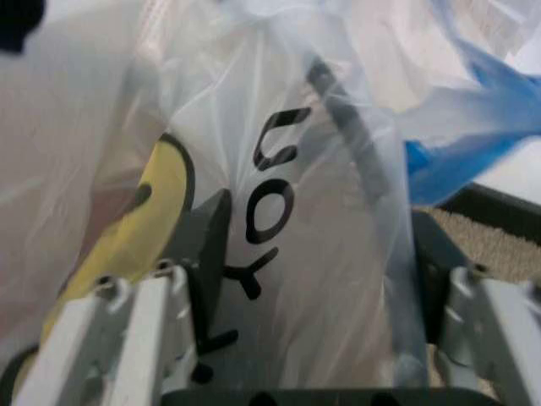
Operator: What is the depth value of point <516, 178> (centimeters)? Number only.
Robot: 34.2
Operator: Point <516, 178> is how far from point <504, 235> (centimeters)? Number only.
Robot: 7.5
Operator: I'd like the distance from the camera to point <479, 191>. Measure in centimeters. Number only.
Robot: 37.0
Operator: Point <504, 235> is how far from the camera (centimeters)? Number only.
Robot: 38.4
